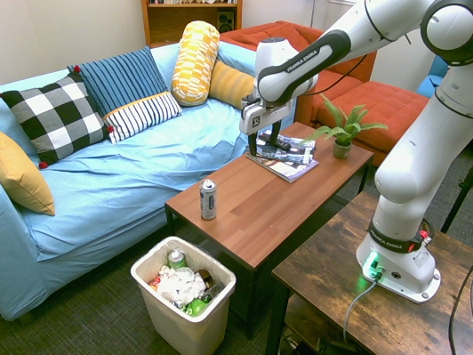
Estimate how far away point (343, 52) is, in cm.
72.8
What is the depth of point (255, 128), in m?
1.025
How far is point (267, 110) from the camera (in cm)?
103.1
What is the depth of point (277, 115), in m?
1.074
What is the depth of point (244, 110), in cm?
98.0
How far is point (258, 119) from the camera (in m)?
1.016
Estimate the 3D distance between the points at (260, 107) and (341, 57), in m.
0.309
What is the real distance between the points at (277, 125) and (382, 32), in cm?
46.7
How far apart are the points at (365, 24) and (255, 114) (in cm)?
38.2
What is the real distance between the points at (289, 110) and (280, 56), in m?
0.227
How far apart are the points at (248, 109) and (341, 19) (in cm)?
34.6
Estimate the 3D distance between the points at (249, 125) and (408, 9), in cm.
47.9
